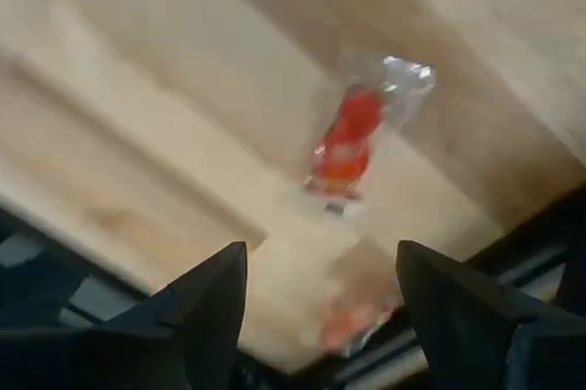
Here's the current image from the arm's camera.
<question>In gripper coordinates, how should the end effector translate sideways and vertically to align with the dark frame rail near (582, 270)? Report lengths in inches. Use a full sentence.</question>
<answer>The in-plane displacement from the gripper axis to the dark frame rail near (582, 270) amounts to 4.3 inches right and 0.9 inches down.</answer>
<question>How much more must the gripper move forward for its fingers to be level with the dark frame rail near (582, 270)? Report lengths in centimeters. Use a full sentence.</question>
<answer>Depth-wise, along the approach, the dark frame rail near (582, 270) lies in front of the fingers by 2.9 centimeters.</answer>
